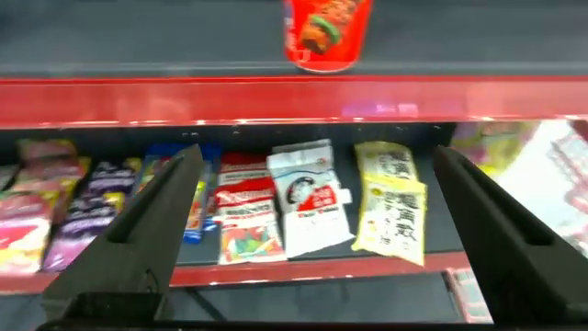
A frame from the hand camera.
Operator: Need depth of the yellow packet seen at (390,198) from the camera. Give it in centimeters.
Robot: ~64.7 cm.
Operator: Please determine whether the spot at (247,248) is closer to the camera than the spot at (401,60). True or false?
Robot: False.
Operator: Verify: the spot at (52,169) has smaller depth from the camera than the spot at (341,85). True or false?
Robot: False.
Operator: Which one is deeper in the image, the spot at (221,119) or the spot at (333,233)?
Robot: The spot at (333,233).
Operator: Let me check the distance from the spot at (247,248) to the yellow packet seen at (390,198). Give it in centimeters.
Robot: ~31.8 cm.
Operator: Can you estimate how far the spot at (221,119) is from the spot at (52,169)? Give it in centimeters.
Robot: ~64.1 cm.
